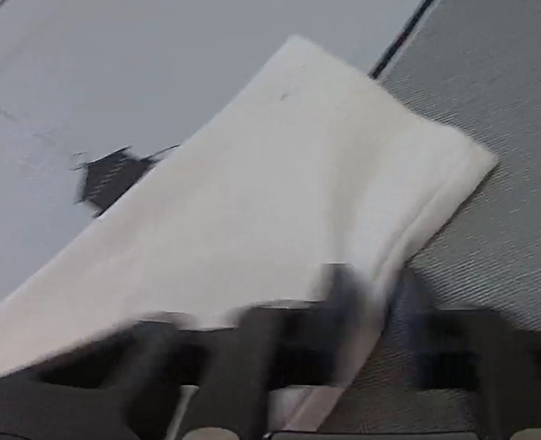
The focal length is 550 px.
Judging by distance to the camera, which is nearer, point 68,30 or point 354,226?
point 354,226

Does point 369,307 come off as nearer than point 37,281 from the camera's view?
Yes

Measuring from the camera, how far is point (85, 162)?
248 mm

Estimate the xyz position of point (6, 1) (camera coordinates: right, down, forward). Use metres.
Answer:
(-0.225, -0.168, 0.398)

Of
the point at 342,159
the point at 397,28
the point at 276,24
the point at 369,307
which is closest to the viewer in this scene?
the point at 369,307

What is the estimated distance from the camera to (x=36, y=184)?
0.251 m

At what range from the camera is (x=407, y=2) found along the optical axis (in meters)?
0.242

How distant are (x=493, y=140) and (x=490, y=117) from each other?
1.1 cm

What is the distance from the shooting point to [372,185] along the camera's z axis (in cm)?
18.8

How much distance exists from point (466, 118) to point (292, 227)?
79 millimetres

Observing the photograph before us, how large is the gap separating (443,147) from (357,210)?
0.127 feet

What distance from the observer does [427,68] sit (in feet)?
0.702

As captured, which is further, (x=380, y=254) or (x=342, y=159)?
(x=342, y=159)

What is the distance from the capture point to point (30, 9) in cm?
36.8

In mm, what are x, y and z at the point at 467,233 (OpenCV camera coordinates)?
(62, 5, 170)

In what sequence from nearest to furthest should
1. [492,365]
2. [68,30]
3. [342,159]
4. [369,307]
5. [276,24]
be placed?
[492,365] < [369,307] < [342,159] < [276,24] < [68,30]

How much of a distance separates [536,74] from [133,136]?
0.175 meters

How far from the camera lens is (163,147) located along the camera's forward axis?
0.236 meters

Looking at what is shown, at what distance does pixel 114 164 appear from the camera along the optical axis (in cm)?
24.0

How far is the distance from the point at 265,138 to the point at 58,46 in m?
0.183

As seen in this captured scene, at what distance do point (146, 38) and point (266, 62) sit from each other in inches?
3.35

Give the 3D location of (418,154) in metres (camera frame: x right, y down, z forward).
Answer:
(0.051, -0.023, 0.188)

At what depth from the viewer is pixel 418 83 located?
211 millimetres
